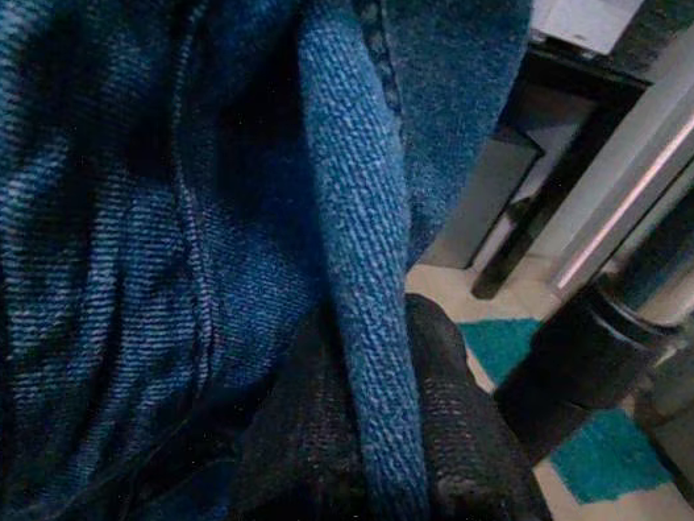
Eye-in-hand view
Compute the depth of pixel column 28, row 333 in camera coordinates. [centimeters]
Its depth is about 6.3 cm.
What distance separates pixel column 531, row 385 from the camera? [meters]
It's roughly 0.184 m from the lens.
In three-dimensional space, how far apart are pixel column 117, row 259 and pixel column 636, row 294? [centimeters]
They're about 14.6 cm apart.
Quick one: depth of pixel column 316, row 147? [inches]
Roughly 2.5 in from the viewpoint.
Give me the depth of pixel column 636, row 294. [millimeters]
The depth is 159 mm.
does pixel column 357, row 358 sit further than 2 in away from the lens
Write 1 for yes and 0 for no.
1
